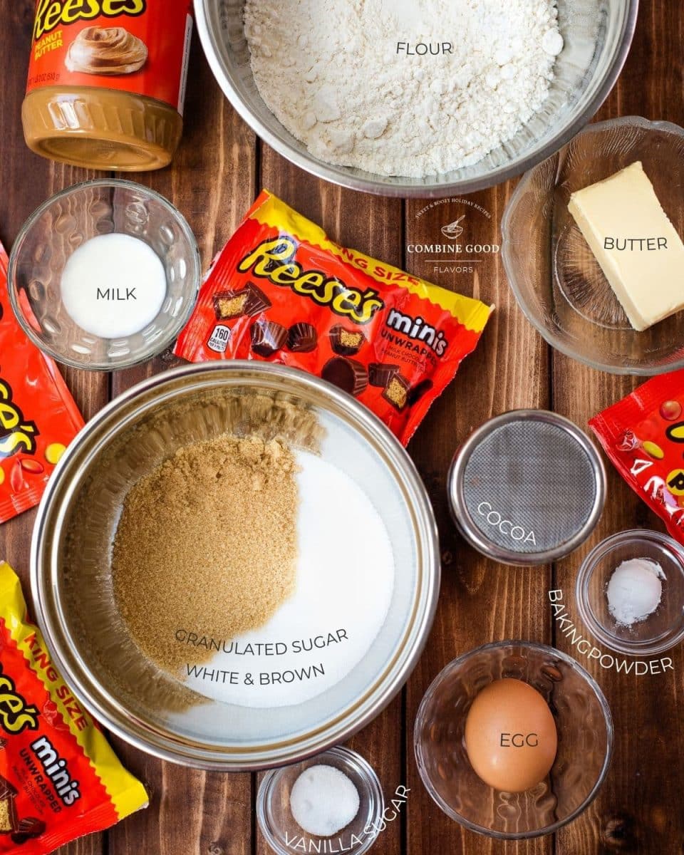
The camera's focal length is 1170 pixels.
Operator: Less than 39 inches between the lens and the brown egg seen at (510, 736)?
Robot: yep
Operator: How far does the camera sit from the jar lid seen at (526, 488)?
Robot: Around 22.6 inches.
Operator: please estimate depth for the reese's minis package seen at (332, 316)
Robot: 22.9 inches or so.
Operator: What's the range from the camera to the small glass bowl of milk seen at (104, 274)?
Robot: It's roughly 23.3 inches from the lens.
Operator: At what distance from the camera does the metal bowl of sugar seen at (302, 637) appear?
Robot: Depth: 21.8 inches.
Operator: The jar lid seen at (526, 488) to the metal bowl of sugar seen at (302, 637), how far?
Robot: Just about 5.2 inches.
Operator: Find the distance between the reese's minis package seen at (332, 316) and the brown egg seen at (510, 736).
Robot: Estimated: 8.7 inches.
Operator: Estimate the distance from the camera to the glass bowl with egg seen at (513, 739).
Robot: Roughly 21.9 inches from the viewpoint.
